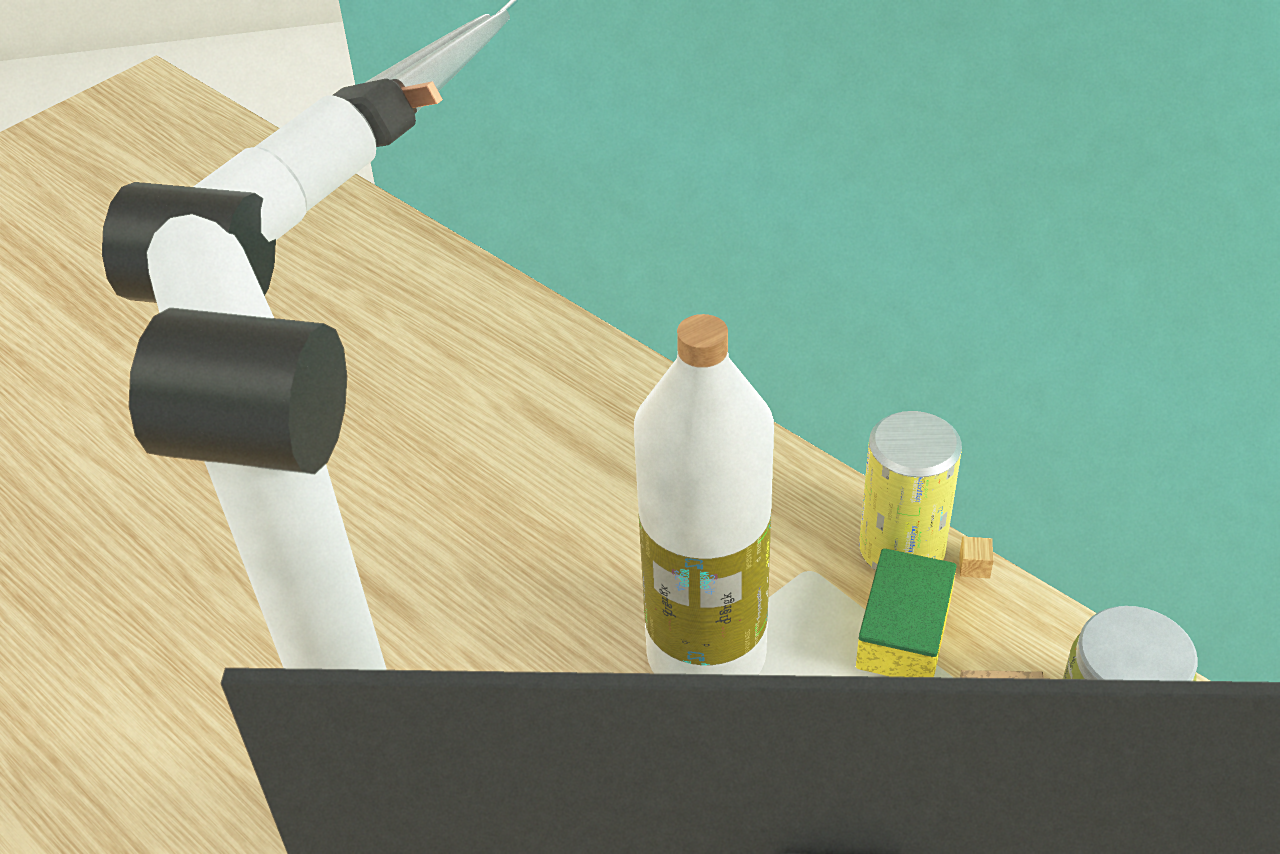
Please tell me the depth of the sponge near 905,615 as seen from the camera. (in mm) about 1087 mm
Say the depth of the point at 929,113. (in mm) about 1338 mm
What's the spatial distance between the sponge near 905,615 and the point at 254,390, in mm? about 561 mm
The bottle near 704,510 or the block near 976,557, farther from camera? the block
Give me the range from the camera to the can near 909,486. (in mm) about 1085 mm
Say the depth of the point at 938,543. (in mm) about 1139 mm
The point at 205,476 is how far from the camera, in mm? about 1268 mm
